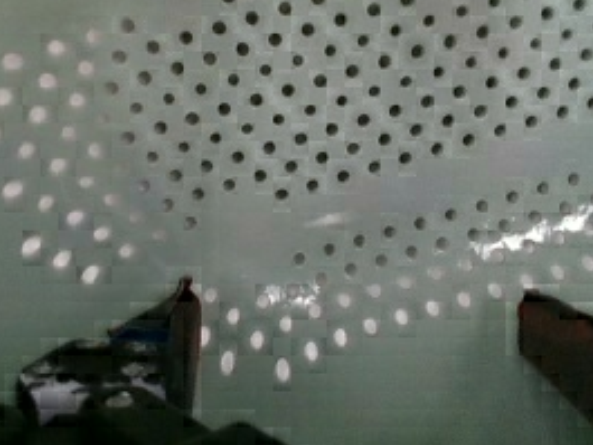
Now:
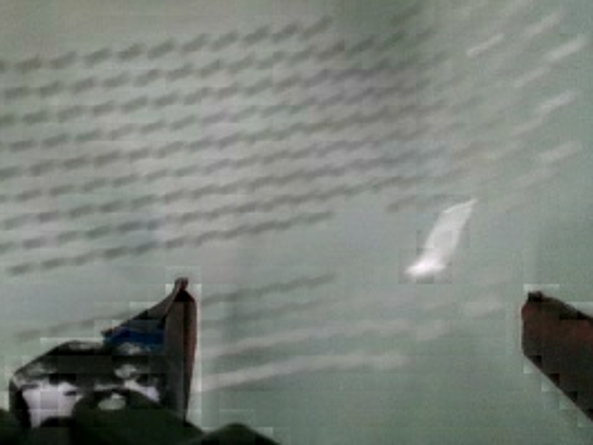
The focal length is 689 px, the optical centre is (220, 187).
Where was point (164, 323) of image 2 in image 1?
on the gripper
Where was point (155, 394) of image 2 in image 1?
on the gripper
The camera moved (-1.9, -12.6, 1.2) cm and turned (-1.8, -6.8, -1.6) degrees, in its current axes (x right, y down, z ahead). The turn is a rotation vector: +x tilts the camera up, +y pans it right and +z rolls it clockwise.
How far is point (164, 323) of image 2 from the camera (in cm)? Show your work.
In image 1: it moves with the camera, so can't triangulate
Estimated depth ≈ 13.5 cm
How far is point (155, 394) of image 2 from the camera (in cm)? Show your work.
In image 1: it moves with the camera, so can't triangulate
Estimated depth ≈ 11.0 cm
